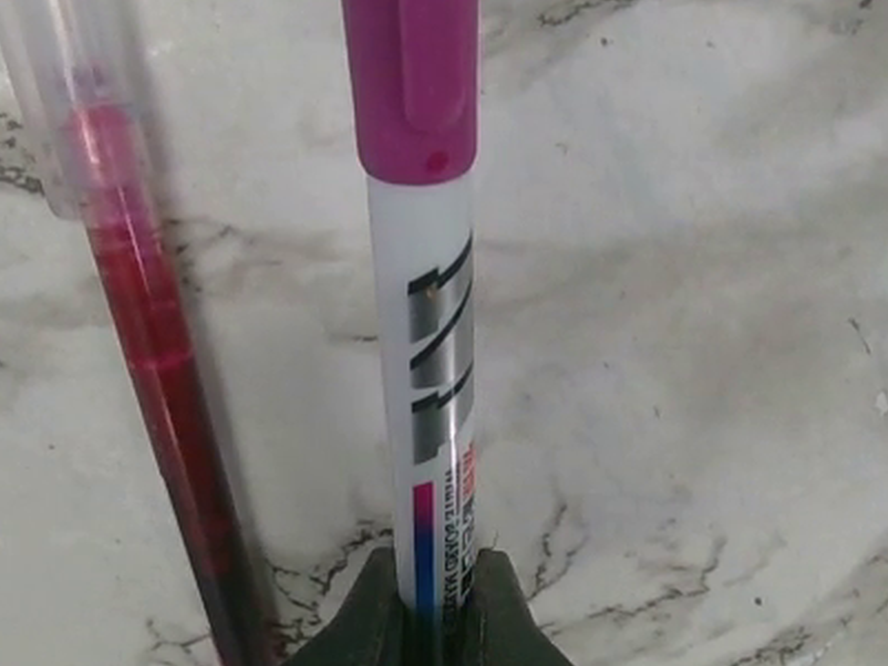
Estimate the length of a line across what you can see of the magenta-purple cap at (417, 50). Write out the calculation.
Physical span ≈ 1.0 cm
Opposite edges: (348, 50), (477, 50)
Apparent span = 477 - 348 = 129 px
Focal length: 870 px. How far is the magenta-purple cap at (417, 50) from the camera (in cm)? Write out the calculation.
Depth = focal length × physical span / apparent span = 870 × 1.0 / 129 = 6.7 cm
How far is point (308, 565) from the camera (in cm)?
15.3
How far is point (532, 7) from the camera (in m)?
0.119
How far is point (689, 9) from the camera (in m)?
0.121
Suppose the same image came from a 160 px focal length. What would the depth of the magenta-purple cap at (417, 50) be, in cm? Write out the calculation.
Depth = focal length × physical span / apparent span = 160 × 1.0 / 129 = 1.2 cm
